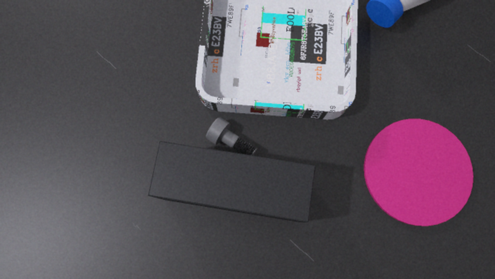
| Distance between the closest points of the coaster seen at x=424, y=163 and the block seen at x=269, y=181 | 5.3 cm |
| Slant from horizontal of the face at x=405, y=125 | 0 deg |
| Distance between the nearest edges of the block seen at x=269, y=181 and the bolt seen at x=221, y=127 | 0.4 cm |
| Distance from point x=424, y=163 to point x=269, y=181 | 15.3 cm |
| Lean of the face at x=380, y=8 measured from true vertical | 0 deg |
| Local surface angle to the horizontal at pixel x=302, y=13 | 0 deg |
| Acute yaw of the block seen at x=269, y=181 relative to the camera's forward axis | 80 deg |
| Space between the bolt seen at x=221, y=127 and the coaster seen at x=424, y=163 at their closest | 9.7 cm |
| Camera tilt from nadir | 12 deg |
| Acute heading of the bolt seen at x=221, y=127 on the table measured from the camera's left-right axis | 33 deg |
